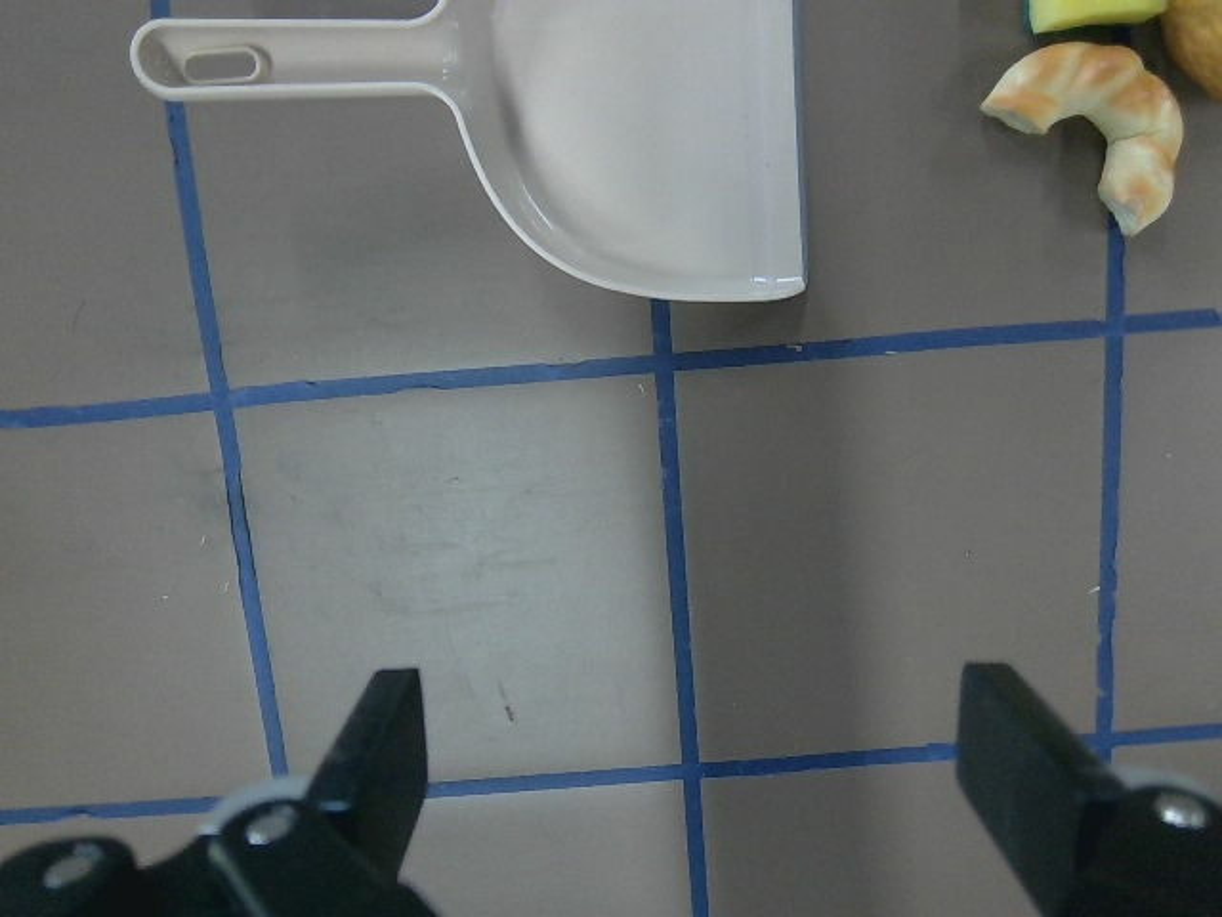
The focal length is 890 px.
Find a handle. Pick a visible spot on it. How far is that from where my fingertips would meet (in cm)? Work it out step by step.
Where the fingertips would meet: at (691, 673), depth ≈ 15.9 cm
Handle: at (184, 58), depth ≈ 36.2 cm
Ahead = object depth - fingertip depth = 36.2 - 15.9 = 20.3 cm
Right of the fingertips ≈ -19.2 cm
Down from the fingertips ≈ -20.1 cm
Total distance = sqrt(ahead^2 + right^2 + down^2) = sqrt(20.3^2 + (-19.2)^2 + (-20.1)^2) = 34.4 cm
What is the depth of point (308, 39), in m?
0.370
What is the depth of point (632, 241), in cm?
45.7
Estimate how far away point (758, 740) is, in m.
0.514
